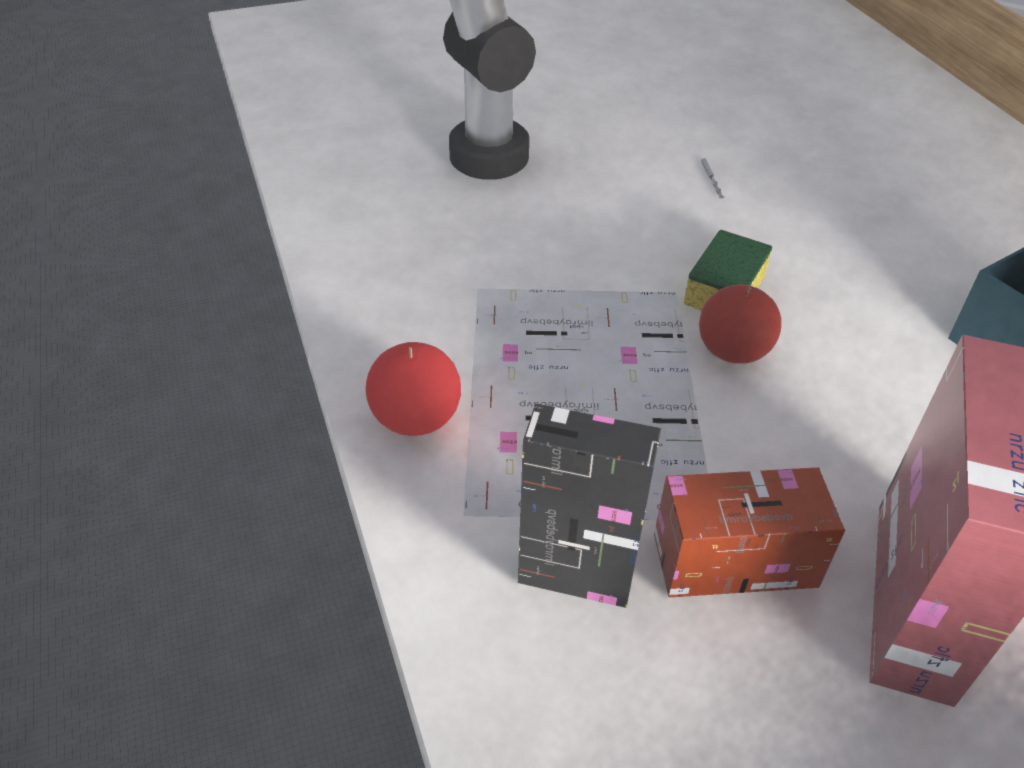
Prompt: depth of the box seen at (x=746, y=531)
A: 26.5 inches
B: 51.5 inches
Response: A

Prompt: Would you mind estimating how wide the box seen at (x=746, y=531) is?
A: 2.1 inches
B: 3.7 inches
Response: B

Prompt: What's the span of the box seen at (x=746, y=531) along its longest direction?
A: 8.0 inches
B: 16.7 inches
C: 5.5 inches
D: 11.5 inches
Response: C

Prompt: How far into the scene is the sponge seen at (x=726, y=267), counting from the camera?
A: 17.5 inches
B: 37.4 inches
C: 79.9 inches
Response: B

